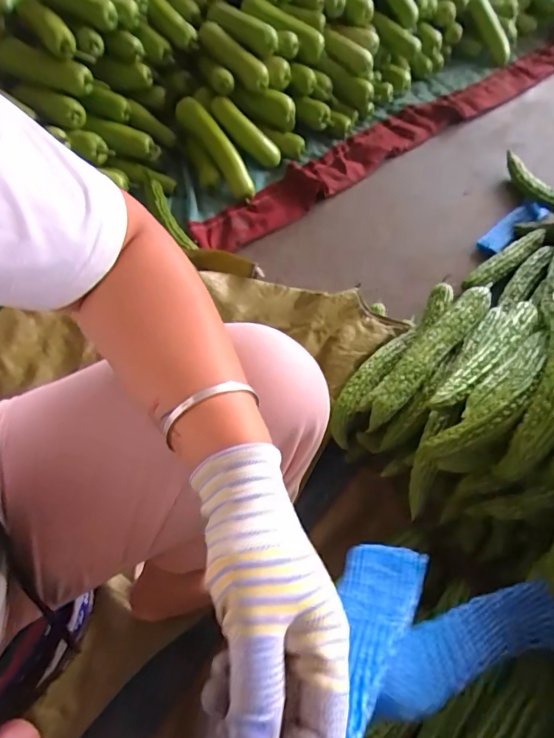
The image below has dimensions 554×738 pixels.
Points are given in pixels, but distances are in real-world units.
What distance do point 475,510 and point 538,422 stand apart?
0.16 meters

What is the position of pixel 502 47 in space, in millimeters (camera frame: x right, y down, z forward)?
(681, -970, 1384)

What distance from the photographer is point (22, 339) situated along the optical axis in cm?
84.3

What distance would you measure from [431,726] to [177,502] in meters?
0.41

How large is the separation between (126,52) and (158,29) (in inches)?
4.00

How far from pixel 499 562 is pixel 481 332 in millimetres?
325

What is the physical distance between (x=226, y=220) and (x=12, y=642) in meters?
0.84

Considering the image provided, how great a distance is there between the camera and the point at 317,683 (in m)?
0.20

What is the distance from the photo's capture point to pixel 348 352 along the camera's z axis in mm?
771

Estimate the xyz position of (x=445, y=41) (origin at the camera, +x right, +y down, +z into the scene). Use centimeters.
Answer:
(52.3, -101.7, 142.6)

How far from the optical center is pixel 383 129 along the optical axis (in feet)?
4.07

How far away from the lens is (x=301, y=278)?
38.83 inches

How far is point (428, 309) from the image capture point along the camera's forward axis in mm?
766

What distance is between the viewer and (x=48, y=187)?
0.799 ft

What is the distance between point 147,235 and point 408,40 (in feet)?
4.50

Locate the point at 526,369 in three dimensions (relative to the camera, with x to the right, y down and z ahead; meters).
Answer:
(0.291, 0.000, 0.533)

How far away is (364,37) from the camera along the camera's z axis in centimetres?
121.8

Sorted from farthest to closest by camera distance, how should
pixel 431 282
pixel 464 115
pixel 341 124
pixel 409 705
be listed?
1. pixel 464 115
2. pixel 341 124
3. pixel 431 282
4. pixel 409 705

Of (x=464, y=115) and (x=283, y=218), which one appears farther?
(x=464, y=115)

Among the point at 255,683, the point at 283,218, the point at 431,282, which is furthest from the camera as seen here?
the point at 283,218

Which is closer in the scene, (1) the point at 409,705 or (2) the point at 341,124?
(1) the point at 409,705

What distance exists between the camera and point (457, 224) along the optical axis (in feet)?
3.30

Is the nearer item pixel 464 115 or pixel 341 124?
pixel 341 124
